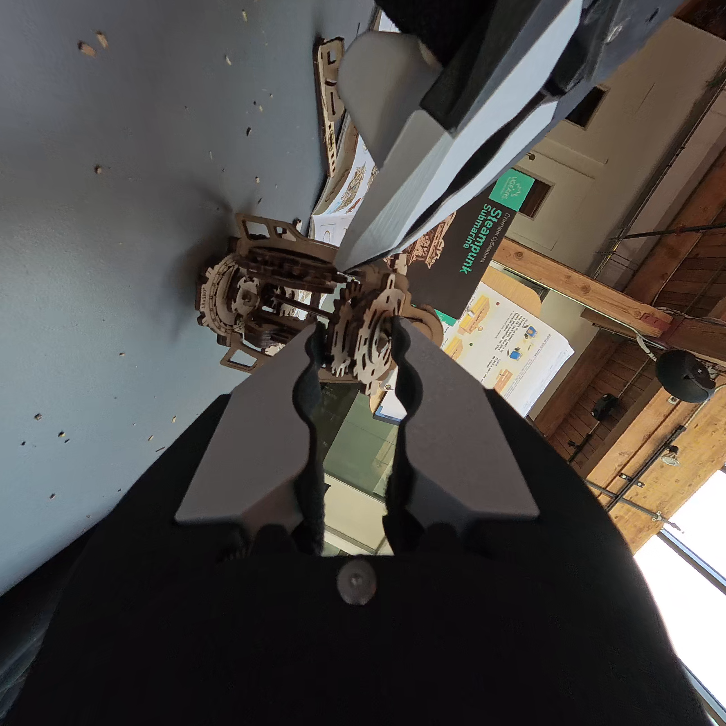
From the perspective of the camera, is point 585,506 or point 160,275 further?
point 160,275

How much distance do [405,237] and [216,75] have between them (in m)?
0.09

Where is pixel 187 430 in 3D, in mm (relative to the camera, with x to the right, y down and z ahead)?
(-44, 17, 83)

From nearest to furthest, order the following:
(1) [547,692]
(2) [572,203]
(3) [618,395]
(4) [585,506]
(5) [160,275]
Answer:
1. (1) [547,692]
2. (4) [585,506]
3. (5) [160,275]
4. (3) [618,395]
5. (2) [572,203]

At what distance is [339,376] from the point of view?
0.14 metres

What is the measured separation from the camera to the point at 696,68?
3.58 metres

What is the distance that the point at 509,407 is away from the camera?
0.09m

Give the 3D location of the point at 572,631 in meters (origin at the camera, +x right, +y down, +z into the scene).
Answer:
(0.029, 0.037, 0.046)

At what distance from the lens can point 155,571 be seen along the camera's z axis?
0.184ft

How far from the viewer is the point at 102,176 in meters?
0.09

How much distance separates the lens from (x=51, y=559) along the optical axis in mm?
151

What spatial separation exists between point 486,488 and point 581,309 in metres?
4.68

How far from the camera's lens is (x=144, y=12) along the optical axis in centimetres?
8.0

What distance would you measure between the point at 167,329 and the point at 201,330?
0.097ft

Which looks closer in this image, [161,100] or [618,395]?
[161,100]

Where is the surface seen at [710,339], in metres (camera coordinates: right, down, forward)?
(2.412, -0.172, 2.289)

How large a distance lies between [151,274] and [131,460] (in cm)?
10.8

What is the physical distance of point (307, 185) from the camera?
219 millimetres

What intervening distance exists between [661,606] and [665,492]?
1030mm

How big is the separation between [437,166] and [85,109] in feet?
0.31

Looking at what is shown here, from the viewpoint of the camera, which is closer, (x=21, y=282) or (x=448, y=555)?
(x=448, y=555)

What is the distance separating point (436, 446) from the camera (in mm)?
78

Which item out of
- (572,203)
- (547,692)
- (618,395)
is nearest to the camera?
(547,692)
